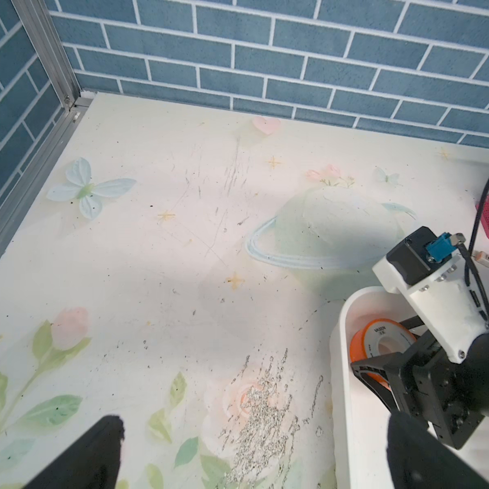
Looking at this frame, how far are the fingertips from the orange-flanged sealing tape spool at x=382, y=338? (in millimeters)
about 241 millimeters

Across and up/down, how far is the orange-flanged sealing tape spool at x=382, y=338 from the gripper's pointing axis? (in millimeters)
right 137 millimeters and down 113 millimeters

